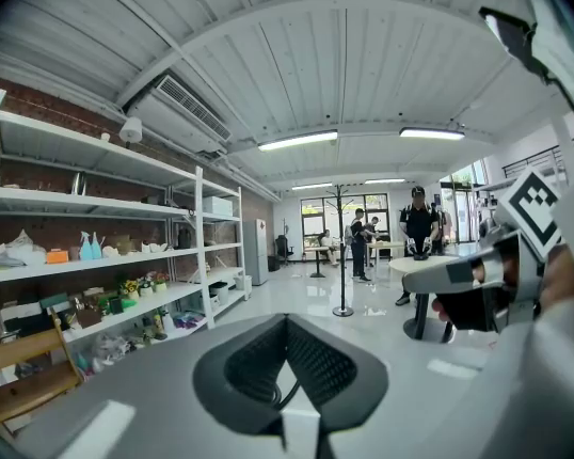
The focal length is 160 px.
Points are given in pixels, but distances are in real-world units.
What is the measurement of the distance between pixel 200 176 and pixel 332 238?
15.475 ft

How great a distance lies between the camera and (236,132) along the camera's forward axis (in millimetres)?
2361

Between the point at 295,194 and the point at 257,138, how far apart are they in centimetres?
352.2

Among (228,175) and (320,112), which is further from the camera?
(228,175)

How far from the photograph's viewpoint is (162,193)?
5.731 feet

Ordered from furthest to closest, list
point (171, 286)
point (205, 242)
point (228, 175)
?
point (228, 175), point (205, 242), point (171, 286)

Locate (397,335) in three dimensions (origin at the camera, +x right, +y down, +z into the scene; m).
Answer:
(1.075, 1.014, 1.187)

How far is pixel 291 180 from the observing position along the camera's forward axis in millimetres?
4761

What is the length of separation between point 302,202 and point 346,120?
388.1cm

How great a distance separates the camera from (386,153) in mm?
3163

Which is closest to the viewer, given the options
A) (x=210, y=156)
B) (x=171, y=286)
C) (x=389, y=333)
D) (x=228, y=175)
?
(x=389, y=333)

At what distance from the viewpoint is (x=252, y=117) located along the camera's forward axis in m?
2.048

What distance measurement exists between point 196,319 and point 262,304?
3.531 feet

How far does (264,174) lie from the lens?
4340 millimetres

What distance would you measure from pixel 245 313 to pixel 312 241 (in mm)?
4103

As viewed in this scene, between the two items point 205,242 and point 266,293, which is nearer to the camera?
point 205,242

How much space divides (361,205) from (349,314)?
4672 mm

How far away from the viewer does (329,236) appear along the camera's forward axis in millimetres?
5515

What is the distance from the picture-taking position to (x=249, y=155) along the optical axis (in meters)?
3.169

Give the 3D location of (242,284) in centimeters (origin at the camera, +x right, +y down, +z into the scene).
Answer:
(-72.3, 88.9, 247.9)

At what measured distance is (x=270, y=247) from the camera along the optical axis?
5669 mm

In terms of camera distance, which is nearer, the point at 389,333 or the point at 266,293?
the point at 389,333

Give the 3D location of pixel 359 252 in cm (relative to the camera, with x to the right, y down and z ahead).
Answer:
(153.2, 47.6, 323.0)
